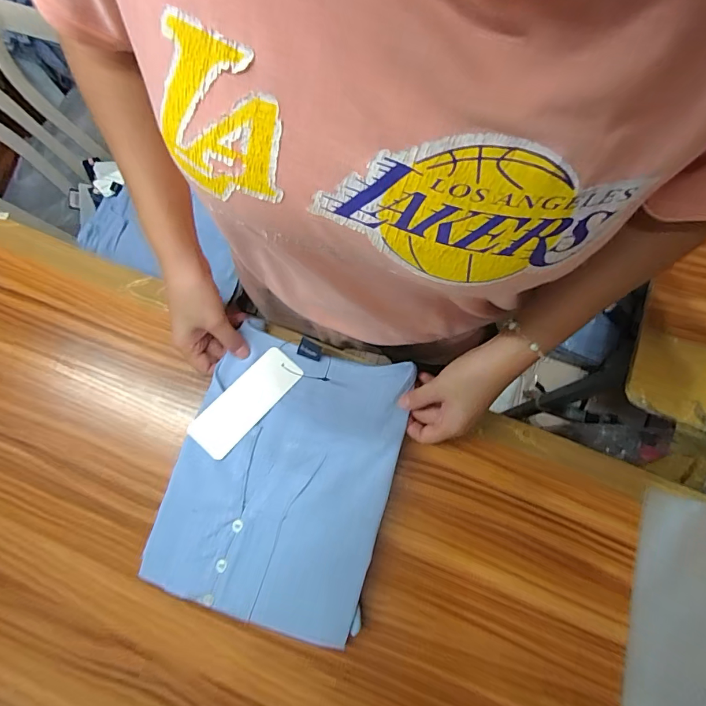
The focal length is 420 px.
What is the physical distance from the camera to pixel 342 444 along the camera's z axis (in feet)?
1.35

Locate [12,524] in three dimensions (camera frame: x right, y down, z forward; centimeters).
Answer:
(-35.6, 18.0, 43.5)

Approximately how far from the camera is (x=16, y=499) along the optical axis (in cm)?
44.4

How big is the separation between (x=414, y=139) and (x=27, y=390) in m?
0.52

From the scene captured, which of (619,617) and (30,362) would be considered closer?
(619,617)

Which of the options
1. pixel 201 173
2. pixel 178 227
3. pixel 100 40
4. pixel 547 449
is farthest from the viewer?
pixel 547 449

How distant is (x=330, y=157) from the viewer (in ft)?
0.59

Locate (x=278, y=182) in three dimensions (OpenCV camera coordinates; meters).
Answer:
(-0.035, -0.079, 0.193)

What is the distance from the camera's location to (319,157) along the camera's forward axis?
181 mm

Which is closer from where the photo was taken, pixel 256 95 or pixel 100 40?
pixel 256 95

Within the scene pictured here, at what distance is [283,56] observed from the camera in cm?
15.9

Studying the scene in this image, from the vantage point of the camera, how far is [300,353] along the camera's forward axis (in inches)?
17.18

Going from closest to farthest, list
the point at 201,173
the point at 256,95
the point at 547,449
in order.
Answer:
the point at 256,95, the point at 201,173, the point at 547,449

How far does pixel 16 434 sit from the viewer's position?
1.513 ft

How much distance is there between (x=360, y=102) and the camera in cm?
16.1

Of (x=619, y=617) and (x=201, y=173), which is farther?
(x=619, y=617)

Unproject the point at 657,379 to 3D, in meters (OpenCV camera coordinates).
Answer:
(0.328, 0.028, 0.449)

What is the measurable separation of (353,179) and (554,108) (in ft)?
0.26

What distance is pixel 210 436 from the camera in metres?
0.41

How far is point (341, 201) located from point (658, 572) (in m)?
0.48

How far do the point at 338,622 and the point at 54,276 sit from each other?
50.8 centimetres

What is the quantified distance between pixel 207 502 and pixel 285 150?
32.7 cm

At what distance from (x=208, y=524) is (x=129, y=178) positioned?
318 millimetres
